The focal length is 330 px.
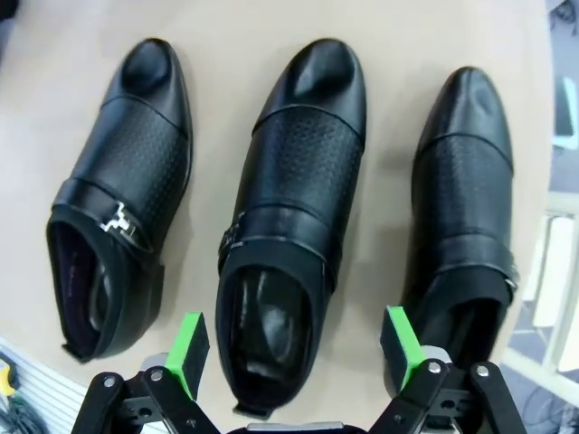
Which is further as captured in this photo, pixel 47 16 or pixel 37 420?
pixel 37 420

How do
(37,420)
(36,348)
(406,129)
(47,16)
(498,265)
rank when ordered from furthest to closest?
(37,420), (36,348), (47,16), (406,129), (498,265)

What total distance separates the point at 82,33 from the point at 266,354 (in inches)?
14.71

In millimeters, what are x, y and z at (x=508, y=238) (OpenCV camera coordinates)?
(153, 9, 193)

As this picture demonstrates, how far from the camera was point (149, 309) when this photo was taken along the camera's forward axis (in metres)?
0.27

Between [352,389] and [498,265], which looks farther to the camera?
[352,389]

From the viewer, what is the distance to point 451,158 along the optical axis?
206 mm

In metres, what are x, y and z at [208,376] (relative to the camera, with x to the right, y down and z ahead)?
(-0.080, 0.151, 0.297)

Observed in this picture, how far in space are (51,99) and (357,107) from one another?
0.33 m

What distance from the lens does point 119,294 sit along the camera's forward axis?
0.21m

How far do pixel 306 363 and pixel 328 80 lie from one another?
0.19 m

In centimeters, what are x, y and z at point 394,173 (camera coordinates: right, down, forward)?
(8.5, -4.1, 25.5)

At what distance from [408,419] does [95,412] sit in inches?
3.44

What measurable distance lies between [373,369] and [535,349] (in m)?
0.73

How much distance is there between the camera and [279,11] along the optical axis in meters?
0.25

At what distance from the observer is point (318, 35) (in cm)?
24.7

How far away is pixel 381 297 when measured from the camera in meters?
0.27

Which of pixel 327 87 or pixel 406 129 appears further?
pixel 406 129

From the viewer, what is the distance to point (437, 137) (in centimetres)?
21.6

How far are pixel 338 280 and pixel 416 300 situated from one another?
0.09 metres

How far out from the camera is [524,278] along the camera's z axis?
0.817 feet

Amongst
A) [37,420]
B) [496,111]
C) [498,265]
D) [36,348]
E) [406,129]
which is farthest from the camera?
[37,420]

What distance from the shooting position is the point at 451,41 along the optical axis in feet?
0.77
